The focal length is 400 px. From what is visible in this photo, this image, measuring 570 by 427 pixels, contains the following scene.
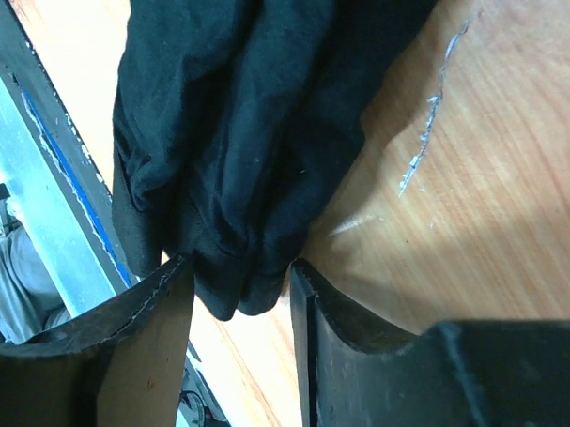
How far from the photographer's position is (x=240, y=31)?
0.09 meters

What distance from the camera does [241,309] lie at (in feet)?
0.51

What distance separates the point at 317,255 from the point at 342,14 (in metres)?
0.08

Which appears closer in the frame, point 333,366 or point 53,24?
point 333,366

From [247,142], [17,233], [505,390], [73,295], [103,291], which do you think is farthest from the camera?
[17,233]

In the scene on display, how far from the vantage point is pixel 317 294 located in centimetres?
10.2

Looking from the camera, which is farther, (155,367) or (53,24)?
(53,24)

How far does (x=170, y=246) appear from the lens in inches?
5.71

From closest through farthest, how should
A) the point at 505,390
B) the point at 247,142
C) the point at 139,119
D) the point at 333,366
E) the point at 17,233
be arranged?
the point at 505,390 < the point at 333,366 < the point at 247,142 < the point at 139,119 < the point at 17,233

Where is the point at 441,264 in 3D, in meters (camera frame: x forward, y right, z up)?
(0.108, 0.041, -0.013)

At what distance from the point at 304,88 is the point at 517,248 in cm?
5.9

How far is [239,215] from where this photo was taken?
0.368 feet

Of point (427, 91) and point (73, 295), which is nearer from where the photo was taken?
point (427, 91)

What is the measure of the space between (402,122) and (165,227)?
0.09 metres

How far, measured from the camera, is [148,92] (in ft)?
0.40

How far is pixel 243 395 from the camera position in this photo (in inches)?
9.79

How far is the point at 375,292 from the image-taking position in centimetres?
13.0

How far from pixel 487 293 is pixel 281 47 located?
76mm

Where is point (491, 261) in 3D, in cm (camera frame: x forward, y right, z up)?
(9.8, 4.8, -1.1)

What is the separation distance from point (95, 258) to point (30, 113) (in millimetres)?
149

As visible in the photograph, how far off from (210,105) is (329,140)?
0.110 feet

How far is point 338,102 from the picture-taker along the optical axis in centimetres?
8.9

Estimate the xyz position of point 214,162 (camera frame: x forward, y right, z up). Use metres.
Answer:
(0.114, -0.020, 0.015)
